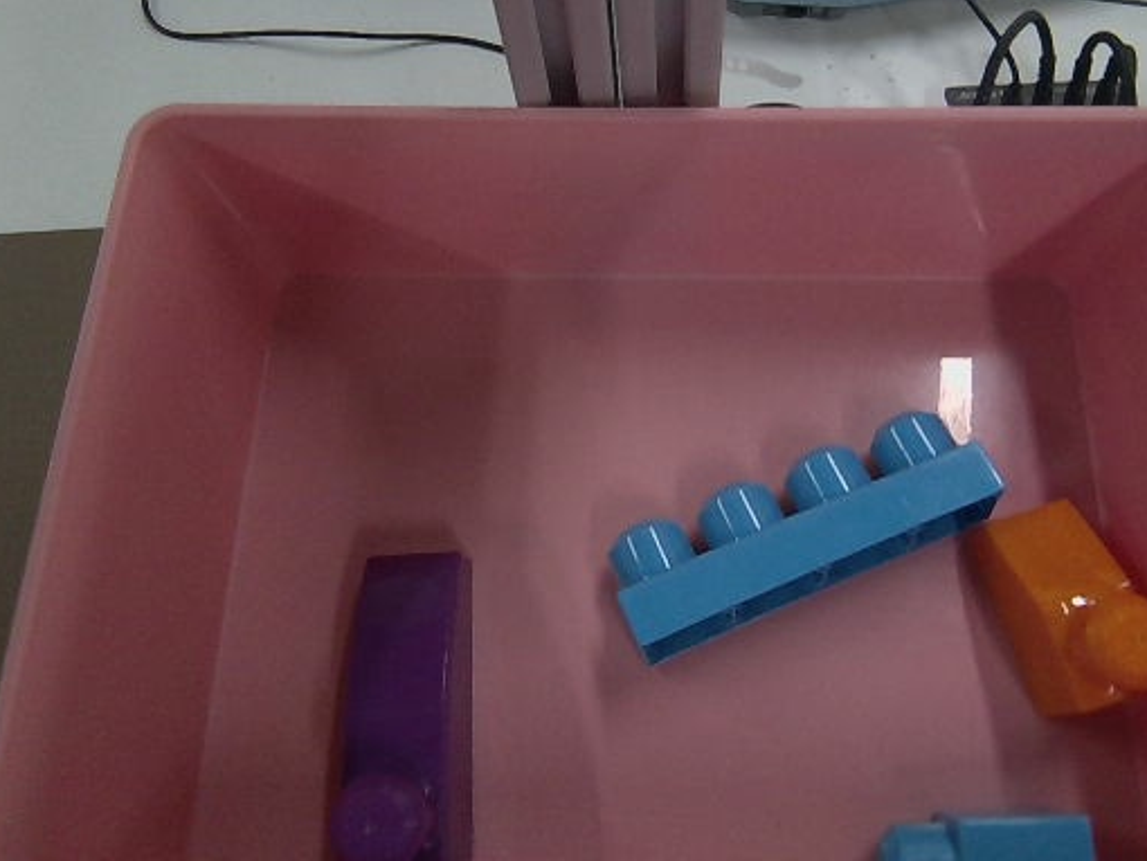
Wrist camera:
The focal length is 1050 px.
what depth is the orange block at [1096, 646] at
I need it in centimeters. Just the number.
30
